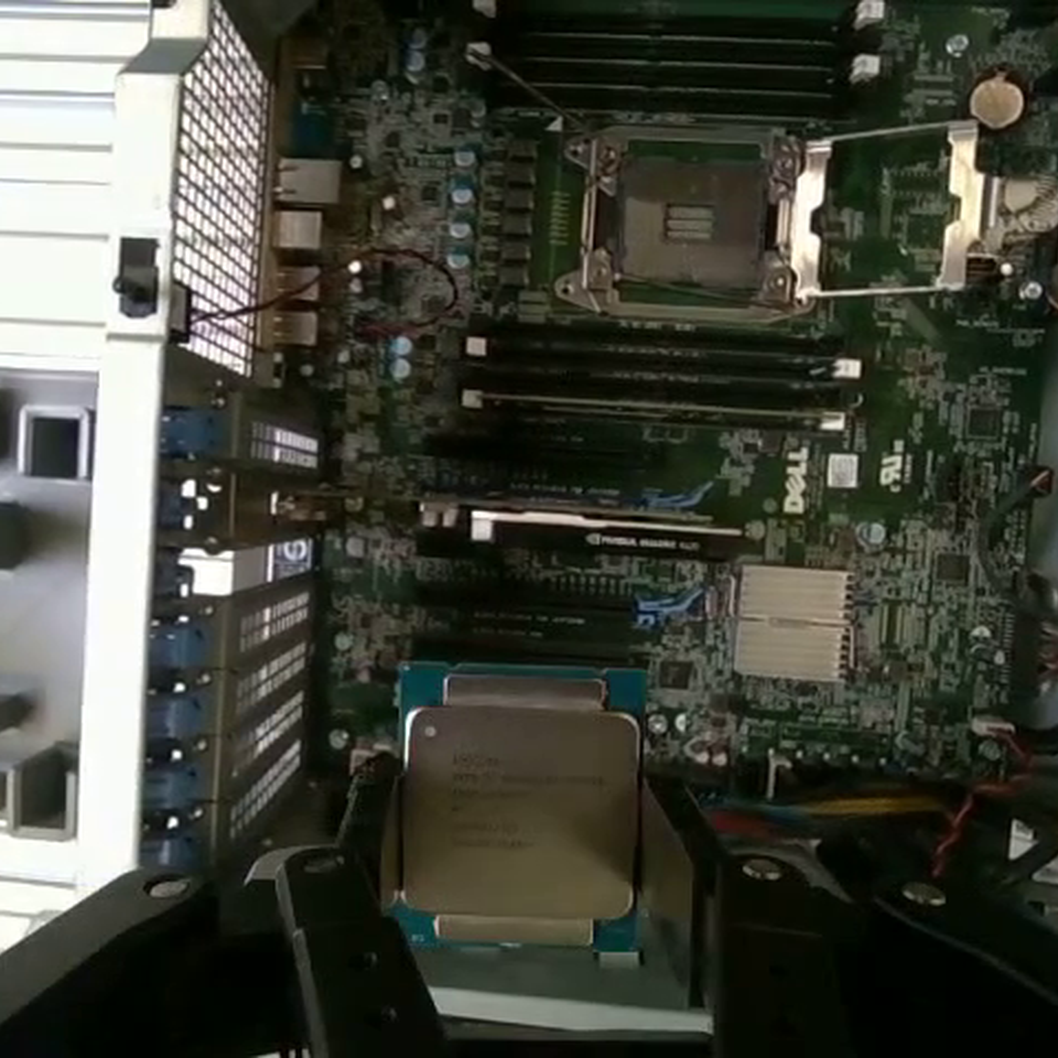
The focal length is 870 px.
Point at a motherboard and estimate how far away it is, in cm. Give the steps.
Position in the image: (668, 353)
Edges: (292, 387), (1043, 387)
Span in the image = 1043 - 292 = 751 px
Physical span ≈ 30.2 cm
Depth = focal length * physical span / span in the image = 870 * 30.2 / 751 = 35.0 cm
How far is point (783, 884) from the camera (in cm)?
10.4
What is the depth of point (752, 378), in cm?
34.7
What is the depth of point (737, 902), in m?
0.100
